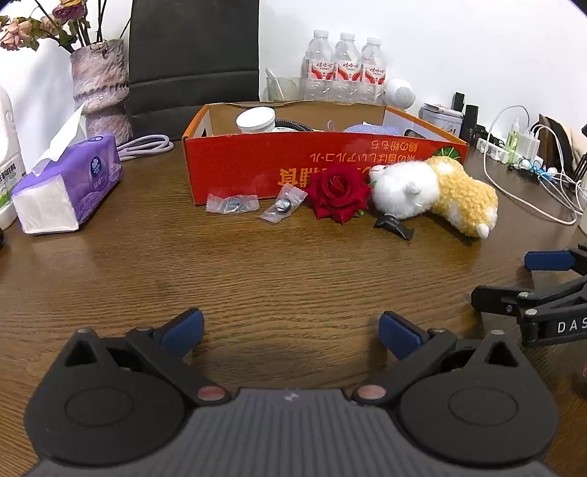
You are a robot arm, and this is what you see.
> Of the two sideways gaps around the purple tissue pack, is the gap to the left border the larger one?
No.
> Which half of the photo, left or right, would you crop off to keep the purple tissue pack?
Right.
